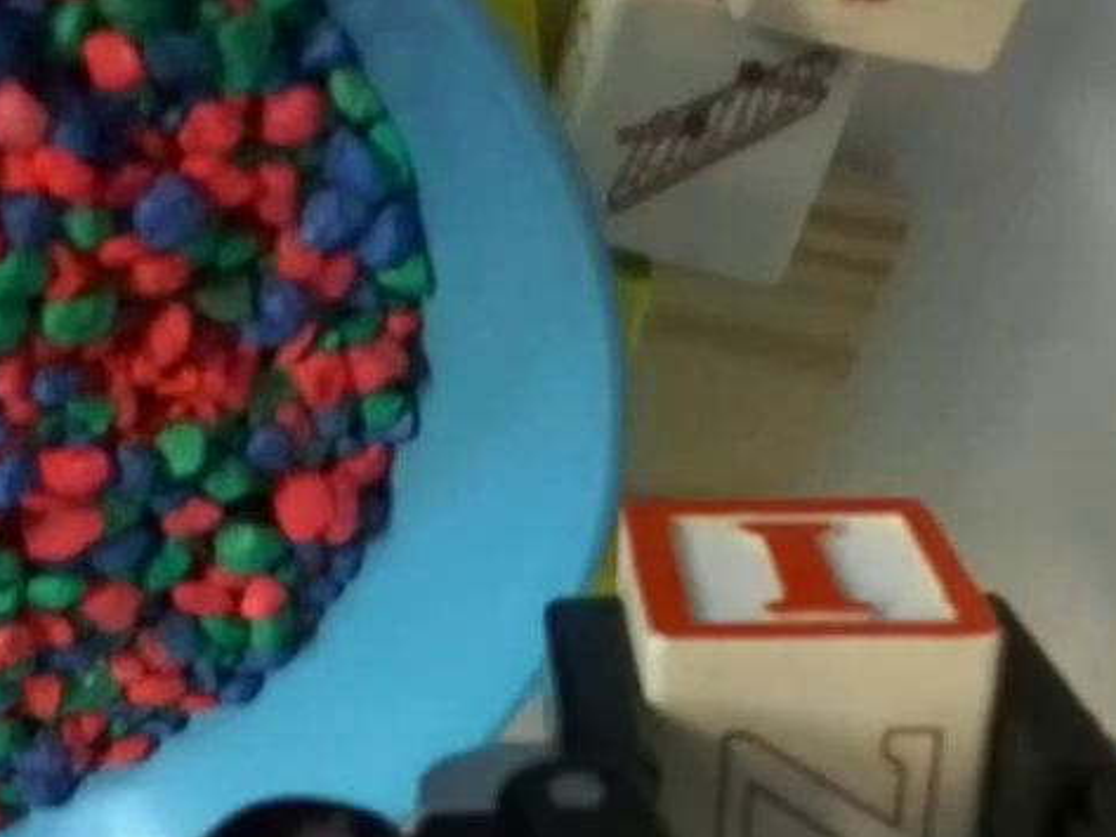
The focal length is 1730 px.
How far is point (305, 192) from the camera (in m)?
0.179
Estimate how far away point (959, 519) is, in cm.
29.4
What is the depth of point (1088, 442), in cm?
28.6
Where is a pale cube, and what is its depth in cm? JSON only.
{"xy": [822, 798], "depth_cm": 14.8}
